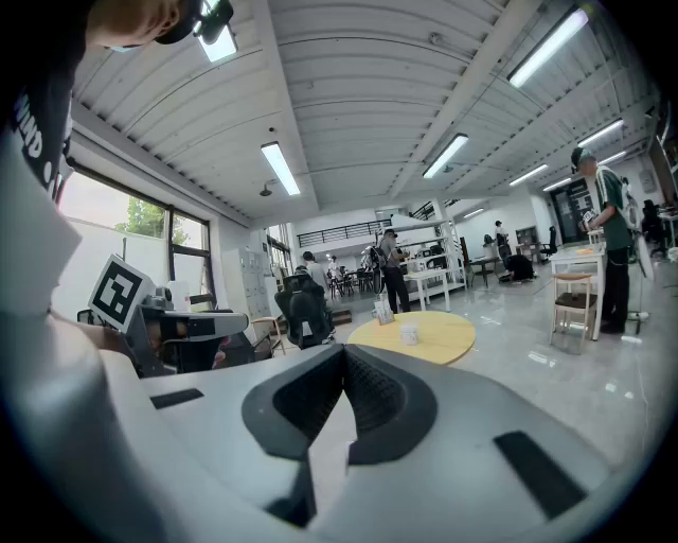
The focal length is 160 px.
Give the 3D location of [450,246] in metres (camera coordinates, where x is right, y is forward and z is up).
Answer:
(2.823, 3.738, 0.525)

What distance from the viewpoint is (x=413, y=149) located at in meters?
2.287

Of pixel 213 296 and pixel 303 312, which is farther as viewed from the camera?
pixel 213 296

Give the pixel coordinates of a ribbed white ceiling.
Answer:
(404, 85)

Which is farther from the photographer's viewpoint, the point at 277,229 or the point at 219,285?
the point at 277,229

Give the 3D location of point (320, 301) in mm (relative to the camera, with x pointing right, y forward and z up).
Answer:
(-253, 1718, -387)

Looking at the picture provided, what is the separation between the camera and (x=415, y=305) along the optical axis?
3.256 metres

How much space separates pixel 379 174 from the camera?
3.050 meters

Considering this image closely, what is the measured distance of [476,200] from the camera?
3.825 meters

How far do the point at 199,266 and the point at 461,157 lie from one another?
18.539 feet

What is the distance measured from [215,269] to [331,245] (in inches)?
120.76

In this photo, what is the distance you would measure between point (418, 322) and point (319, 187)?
3.277 metres

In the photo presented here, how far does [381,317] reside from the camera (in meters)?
0.895

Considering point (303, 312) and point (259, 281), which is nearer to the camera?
point (303, 312)

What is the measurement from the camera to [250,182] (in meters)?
2.456

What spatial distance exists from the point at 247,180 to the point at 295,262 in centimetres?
273.8

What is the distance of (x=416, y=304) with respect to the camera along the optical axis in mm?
3327

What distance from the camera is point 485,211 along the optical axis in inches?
146.16
